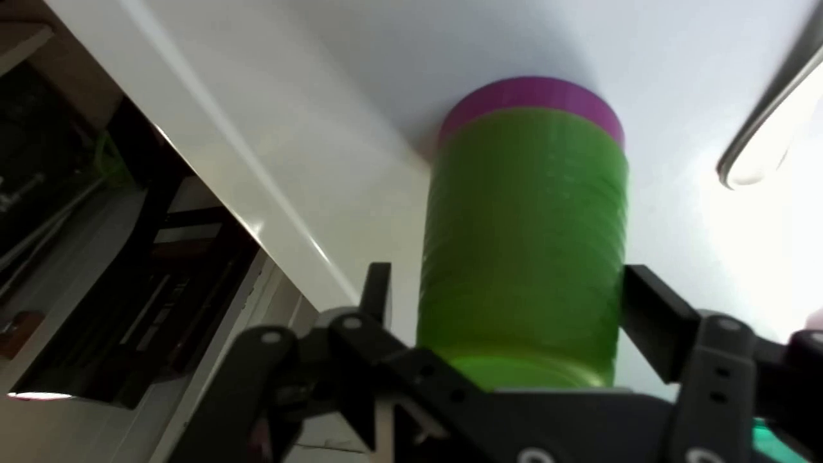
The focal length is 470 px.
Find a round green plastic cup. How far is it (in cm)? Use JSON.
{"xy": [521, 278], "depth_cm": 12.8}
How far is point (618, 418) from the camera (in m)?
0.09
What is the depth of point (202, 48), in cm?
18.4
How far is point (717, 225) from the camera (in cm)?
20.9
